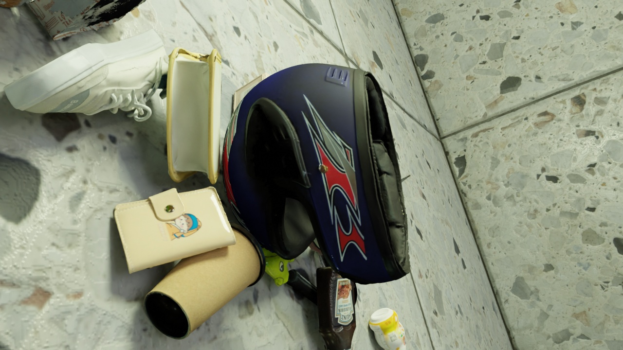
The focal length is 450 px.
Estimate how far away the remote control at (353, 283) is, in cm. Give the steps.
Opposite edges: (322, 254), (356, 300)
Physical size across the view ≈ 11.4 cm
Size in pixels = √((356 − 322)² + (300 − 254)²) = 57 px
Distance = focal length × physical size / size in pixels = 450 × 11.4 / 57 = 90.0 cm
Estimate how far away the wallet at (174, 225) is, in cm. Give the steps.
Opposite edges: (120, 240), (223, 210)
Physical size across the view ≈ 11.9 cm
Size in pixels = √((223 − 120)² + (240 − 210)²) = 107 px
Distance = focal length × physical size / size in pixels = 450 × 11.9 / 107 = 50.0 cm
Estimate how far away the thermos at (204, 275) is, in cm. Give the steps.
Opposite edges: (151, 322), (256, 241)
Physical size across the view ≈ 15.4 cm
Size in pixels = √((256 − 151)² + (322 − 241)²) = 133 px
Distance = focal length × physical size / size in pixels = 450 × 15.4 / 133 = 52.1 cm
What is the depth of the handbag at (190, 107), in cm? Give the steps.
Opposite edges: (183, 48), (179, 182)
Physical size across the view ≈ 17.9 cm
Size in pixels = √((183 − 179)² + (182 − 48)²) = 134 px
Distance = focal length × physical size / size in pixels = 450 × 17.9 / 134 = 60.1 cm
